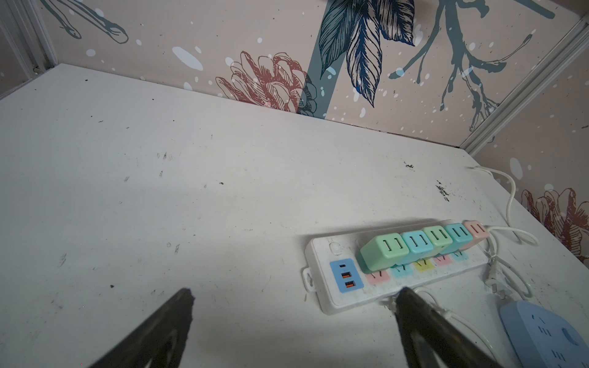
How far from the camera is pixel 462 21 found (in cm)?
50.2

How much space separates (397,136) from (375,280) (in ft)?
1.66

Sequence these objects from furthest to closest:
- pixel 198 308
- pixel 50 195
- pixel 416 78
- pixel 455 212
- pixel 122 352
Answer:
pixel 416 78 → pixel 455 212 → pixel 50 195 → pixel 198 308 → pixel 122 352

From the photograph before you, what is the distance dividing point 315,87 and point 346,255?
1.430 feet

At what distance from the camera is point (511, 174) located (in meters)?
0.64

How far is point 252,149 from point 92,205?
23.4 cm

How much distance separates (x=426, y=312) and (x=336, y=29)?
54.9cm

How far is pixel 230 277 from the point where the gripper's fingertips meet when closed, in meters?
0.17

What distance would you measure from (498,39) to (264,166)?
68.6cm

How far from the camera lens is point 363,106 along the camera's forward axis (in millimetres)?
614

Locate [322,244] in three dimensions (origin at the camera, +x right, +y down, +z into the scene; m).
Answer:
(0.037, 0.077, 0.262)

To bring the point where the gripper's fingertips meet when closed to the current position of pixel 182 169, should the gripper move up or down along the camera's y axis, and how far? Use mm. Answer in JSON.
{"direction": "up", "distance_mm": 66}

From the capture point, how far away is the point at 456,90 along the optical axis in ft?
2.03

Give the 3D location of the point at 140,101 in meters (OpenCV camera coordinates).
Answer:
(-0.292, -0.139, 0.395)

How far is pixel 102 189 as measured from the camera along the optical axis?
26.0cm

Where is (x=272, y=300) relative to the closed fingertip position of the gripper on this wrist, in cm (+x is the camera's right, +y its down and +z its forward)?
(-2.2, 7.6, 13.7)

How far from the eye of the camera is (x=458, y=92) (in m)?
0.62

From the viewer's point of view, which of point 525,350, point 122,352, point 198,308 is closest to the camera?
point 122,352

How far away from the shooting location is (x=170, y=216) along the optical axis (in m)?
0.26

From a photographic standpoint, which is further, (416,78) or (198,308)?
(416,78)

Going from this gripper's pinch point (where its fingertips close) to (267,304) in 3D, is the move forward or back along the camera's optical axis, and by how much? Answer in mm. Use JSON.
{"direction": "forward", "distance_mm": 133}

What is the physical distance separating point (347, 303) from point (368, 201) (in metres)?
0.21

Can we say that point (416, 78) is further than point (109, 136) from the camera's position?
Yes

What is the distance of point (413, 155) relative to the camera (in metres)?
0.58

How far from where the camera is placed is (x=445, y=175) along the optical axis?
1.824ft

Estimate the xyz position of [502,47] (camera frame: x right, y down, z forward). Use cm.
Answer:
(55.8, -32.9, 55.0)

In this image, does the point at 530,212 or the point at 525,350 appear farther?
the point at 530,212
